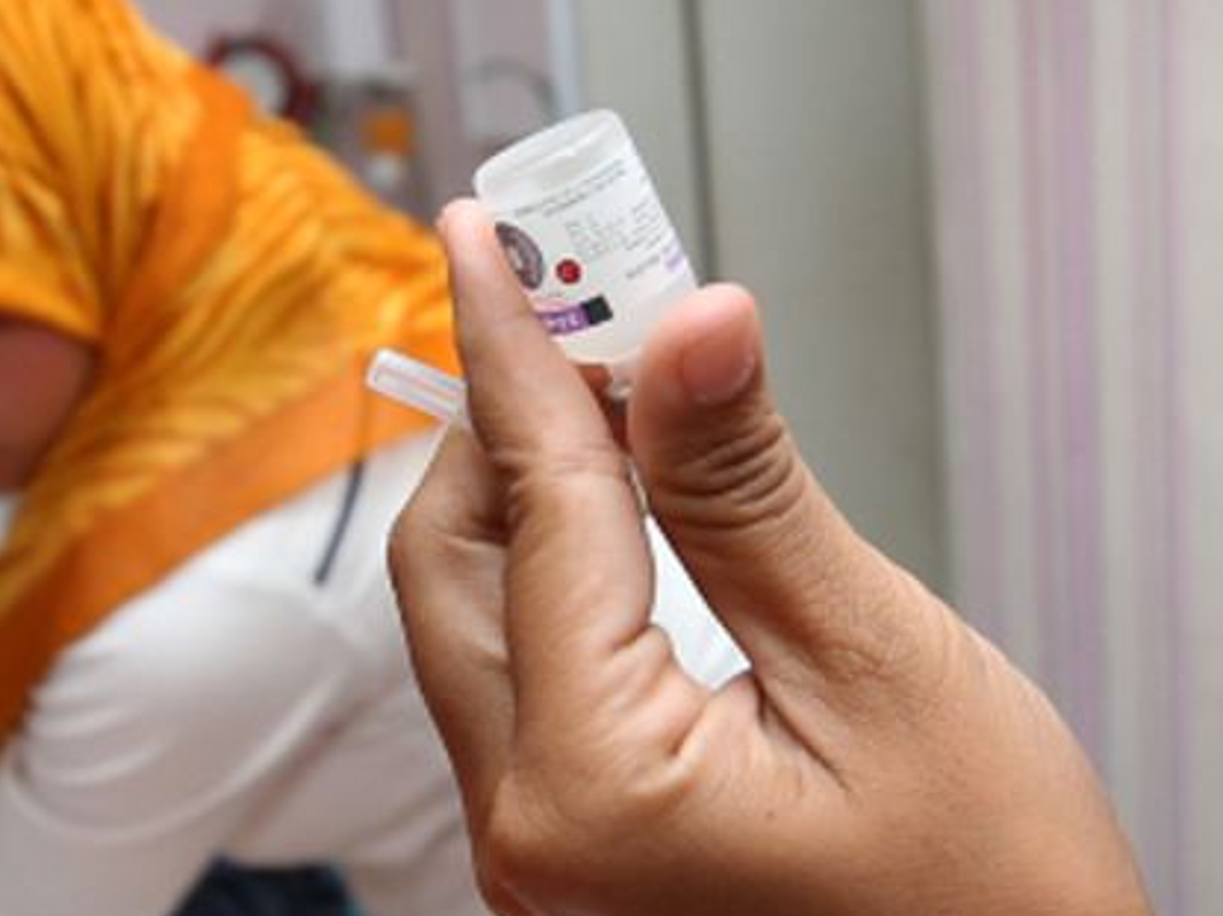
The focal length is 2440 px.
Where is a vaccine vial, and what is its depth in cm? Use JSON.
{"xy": [584, 237], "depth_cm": 45.4}
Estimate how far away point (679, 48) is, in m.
1.630
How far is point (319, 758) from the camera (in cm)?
85.5
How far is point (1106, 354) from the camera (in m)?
1.159
